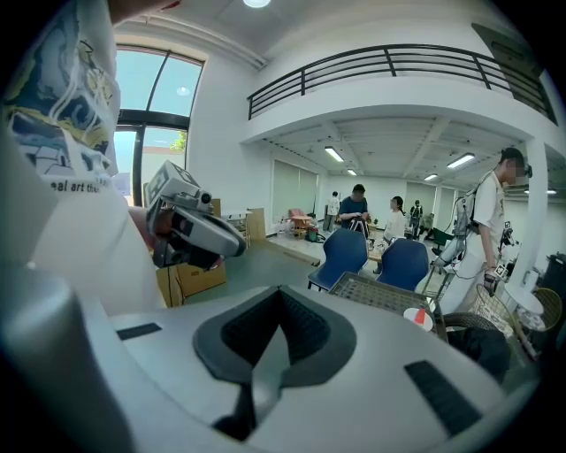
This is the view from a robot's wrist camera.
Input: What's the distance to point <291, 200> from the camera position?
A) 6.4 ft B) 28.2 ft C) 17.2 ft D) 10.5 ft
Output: C
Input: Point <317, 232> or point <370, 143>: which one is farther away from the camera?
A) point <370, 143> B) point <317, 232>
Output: B
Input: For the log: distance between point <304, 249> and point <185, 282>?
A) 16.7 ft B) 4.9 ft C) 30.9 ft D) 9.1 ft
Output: D
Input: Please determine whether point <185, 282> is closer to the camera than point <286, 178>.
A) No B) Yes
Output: B
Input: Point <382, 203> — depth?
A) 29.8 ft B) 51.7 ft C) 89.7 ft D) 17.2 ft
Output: D
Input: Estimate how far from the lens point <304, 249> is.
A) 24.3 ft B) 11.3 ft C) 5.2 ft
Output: B
